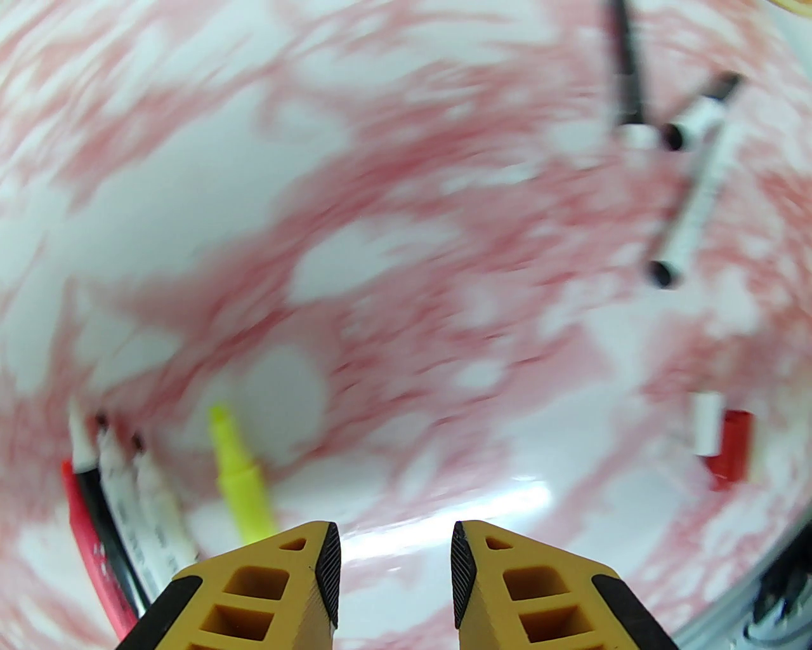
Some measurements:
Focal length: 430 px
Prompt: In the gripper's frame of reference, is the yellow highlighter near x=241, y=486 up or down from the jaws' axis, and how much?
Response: The TCP, moving up or down in the tool frame to center on the yellow highlighter near x=241, y=486, needs to go 3.1 cm down.

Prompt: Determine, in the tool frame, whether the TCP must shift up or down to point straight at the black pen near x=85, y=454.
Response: For pointing at the black pen near x=85, y=454, the required vertical shift in the gripper's own frame is down.

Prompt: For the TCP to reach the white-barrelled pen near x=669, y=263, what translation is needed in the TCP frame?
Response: It's 13.1 cm to the right, 3.5 cm up and 8.7 cm forward.

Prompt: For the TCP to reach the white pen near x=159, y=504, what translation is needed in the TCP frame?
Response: It's 8.2 cm to the left, 3.8 cm down and 3.0 cm forward.

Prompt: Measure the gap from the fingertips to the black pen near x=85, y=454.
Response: It's 12.4 cm.

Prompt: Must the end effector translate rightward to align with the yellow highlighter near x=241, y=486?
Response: No

